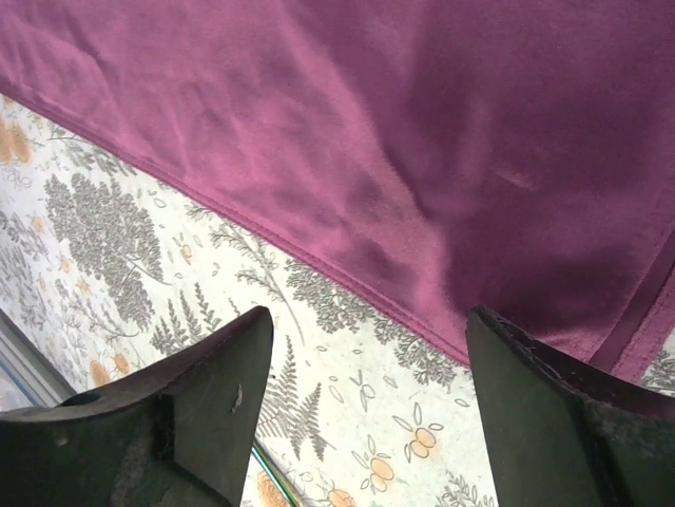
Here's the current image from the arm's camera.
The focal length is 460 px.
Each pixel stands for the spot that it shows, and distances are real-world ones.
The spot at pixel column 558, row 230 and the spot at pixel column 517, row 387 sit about 6 cm from each other.
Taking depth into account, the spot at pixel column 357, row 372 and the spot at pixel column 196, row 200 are 12 cm apart.
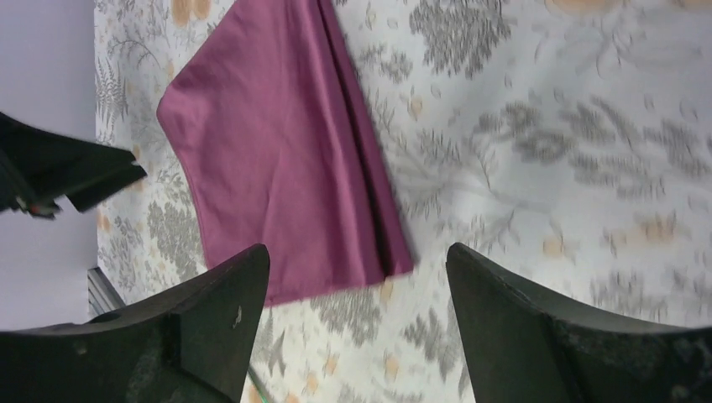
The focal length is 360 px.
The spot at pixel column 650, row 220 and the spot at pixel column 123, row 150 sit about 39 cm from each other.
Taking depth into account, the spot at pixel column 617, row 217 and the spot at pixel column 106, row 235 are 70 cm apart.
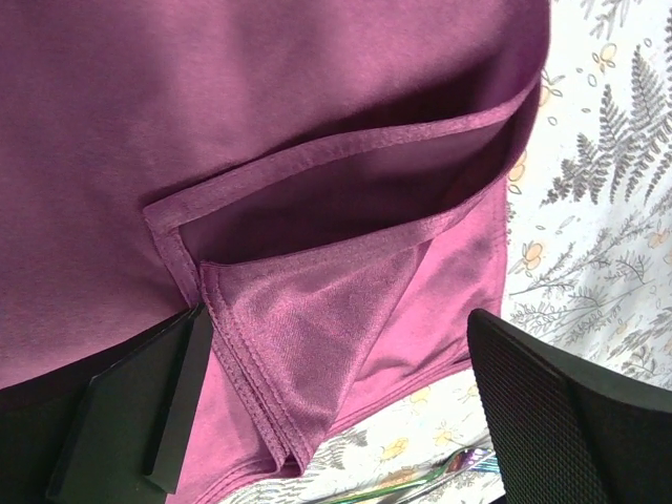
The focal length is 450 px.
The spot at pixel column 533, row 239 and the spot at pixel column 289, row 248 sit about 13 cm from each other.
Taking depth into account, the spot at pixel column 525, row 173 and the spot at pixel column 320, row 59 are 11 cm apart.
